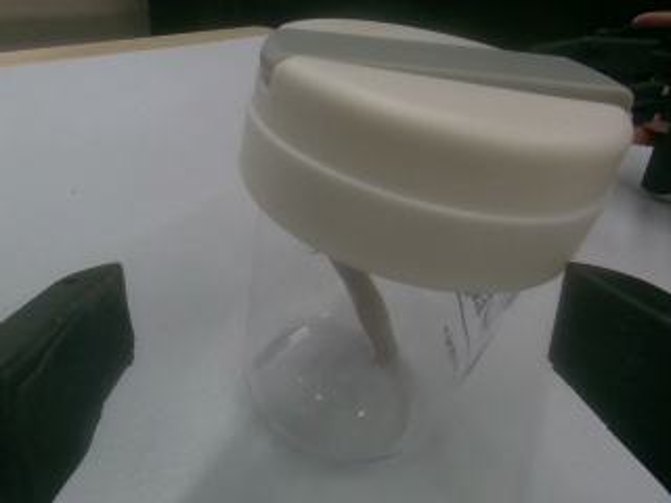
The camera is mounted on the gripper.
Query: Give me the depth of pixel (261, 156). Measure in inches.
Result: 3.6 in from the camera.
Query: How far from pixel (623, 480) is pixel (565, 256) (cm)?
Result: 13.3 cm
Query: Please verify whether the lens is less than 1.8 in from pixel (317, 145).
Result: No
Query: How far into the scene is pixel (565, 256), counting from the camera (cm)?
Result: Depth: 8.5 cm.
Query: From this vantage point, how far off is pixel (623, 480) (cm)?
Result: Its depth is about 17.1 cm.
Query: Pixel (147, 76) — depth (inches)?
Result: 14.9 in or so.
